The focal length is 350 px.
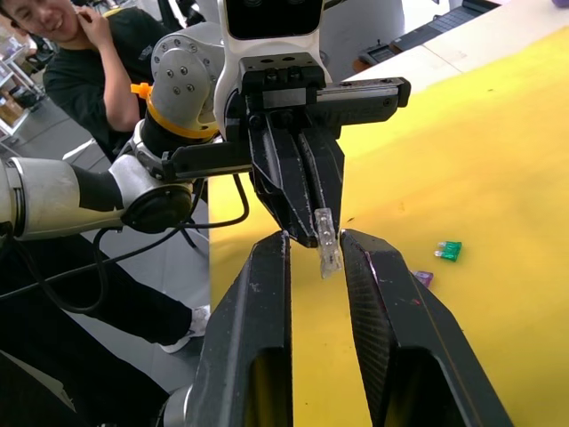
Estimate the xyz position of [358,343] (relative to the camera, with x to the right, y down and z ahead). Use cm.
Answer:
(1.7, 3.1, 7.9)

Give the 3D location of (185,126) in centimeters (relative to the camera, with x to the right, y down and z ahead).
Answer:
(-7.6, -6.4, 26.3)

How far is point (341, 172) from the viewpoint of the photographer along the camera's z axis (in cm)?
12.2

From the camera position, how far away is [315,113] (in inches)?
6.11

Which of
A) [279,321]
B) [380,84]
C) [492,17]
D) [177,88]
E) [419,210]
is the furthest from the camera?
[492,17]

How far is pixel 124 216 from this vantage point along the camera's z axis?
1.012 feet

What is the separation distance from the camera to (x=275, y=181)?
117 mm

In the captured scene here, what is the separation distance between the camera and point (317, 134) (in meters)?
0.138

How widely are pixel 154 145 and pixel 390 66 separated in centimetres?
44.3

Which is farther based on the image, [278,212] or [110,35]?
[110,35]

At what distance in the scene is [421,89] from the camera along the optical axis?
0.477 meters

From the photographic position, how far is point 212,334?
6.3 cm

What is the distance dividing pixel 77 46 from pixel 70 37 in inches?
1.02

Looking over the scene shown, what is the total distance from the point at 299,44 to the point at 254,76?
36 mm

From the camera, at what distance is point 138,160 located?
11.94 inches

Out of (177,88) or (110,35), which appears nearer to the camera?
(177,88)

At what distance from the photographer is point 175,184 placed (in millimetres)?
310

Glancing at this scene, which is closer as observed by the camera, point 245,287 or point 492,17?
point 245,287

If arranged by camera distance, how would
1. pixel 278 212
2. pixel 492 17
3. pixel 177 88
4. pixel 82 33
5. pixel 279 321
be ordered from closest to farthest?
1. pixel 279 321
2. pixel 278 212
3. pixel 177 88
4. pixel 492 17
5. pixel 82 33

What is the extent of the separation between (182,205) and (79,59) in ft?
2.947

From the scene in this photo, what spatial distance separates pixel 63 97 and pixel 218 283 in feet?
2.907

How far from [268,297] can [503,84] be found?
18.60 inches

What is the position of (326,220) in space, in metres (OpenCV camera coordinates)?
(0.012, 0.003, 0.100)
